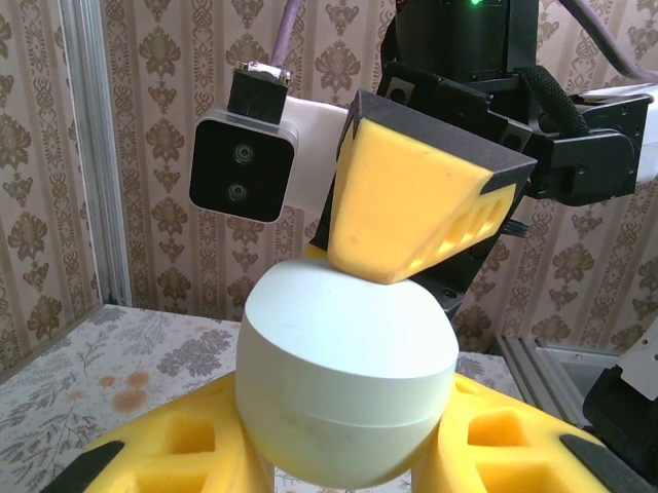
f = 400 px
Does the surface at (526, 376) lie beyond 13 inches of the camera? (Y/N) Y
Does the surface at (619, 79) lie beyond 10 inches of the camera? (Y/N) Y
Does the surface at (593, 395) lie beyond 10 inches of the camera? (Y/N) Y
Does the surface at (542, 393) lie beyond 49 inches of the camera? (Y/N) N
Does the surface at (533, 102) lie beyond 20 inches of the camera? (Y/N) N
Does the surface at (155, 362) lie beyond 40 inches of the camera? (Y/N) N
